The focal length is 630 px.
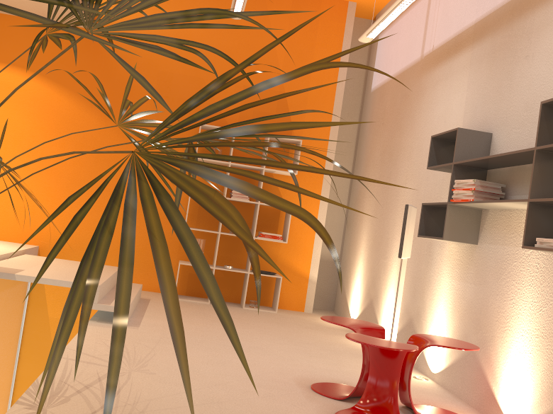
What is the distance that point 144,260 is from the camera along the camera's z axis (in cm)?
735

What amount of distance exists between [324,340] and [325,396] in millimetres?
1984

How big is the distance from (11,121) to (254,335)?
12.8ft

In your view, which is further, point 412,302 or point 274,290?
point 274,290

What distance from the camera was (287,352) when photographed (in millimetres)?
5008

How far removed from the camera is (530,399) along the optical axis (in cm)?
353

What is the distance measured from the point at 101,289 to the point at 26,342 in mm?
2563

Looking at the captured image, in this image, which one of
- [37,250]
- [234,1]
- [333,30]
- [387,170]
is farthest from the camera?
[333,30]

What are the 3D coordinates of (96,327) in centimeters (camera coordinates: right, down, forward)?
(-140, 94, 485)

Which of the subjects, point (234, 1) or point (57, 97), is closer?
point (234, 1)

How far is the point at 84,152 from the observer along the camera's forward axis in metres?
1.51

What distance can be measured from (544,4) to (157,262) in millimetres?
3724

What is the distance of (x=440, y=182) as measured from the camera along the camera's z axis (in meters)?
5.21

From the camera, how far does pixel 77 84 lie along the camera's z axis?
725 cm

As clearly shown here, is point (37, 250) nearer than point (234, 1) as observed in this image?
No

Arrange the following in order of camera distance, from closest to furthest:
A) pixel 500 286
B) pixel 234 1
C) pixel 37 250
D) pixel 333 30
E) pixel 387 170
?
pixel 500 286 < pixel 234 1 < pixel 387 170 < pixel 37 250 < pixel 333 30

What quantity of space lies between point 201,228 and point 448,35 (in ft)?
11.6

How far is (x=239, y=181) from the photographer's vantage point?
1261 mm

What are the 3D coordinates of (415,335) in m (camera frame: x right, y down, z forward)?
(0.86, 0.79, 3.92)

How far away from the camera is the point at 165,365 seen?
13.1ft

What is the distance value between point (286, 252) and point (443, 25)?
10.5ft

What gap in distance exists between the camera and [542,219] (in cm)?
337

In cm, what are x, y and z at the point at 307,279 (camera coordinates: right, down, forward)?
(37, 88, 762)
